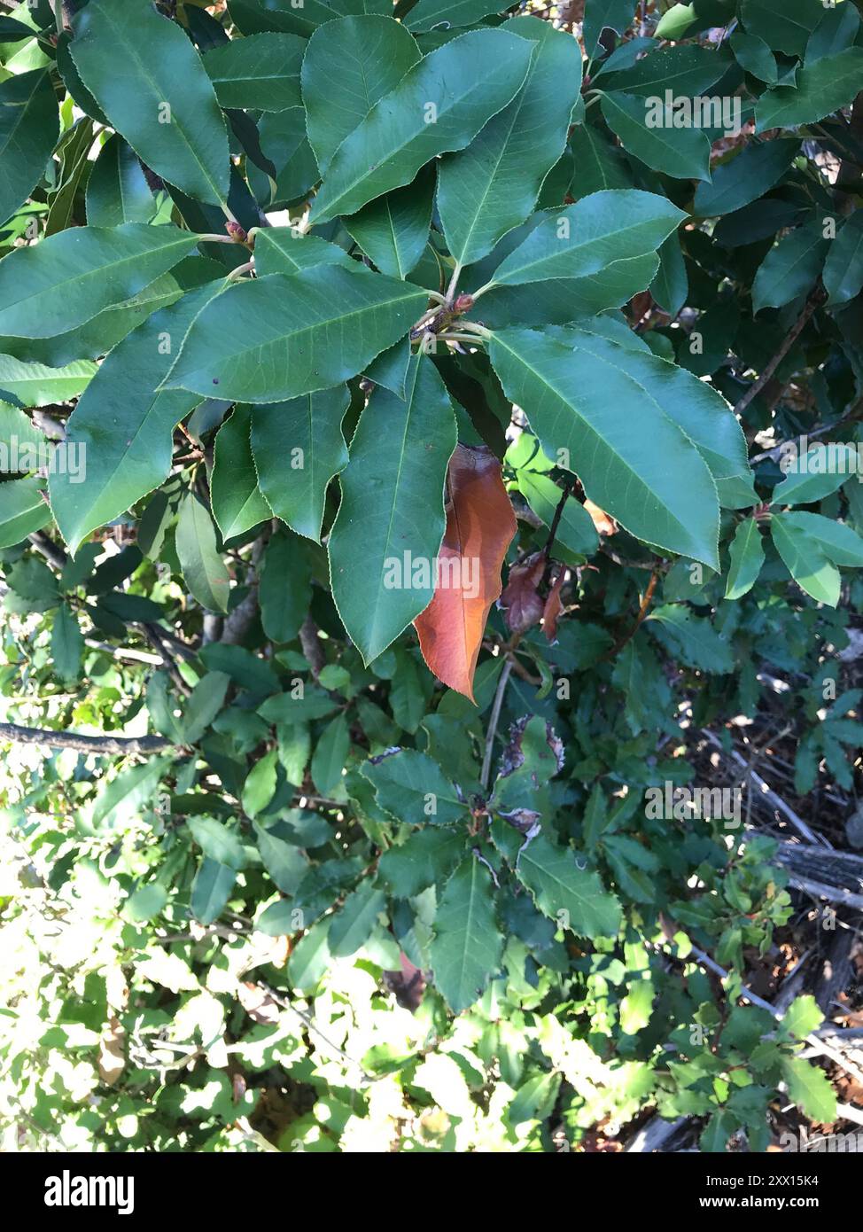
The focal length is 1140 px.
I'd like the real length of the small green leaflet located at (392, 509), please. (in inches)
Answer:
Roughly 3.4 inches.
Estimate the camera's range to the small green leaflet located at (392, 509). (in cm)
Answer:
Looks like 32.0 centimeters.
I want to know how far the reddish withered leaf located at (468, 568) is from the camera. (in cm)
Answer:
Approximately 35.9 centimeters.
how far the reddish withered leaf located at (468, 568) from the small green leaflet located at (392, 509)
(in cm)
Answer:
Roughly 4.7 centimeters.
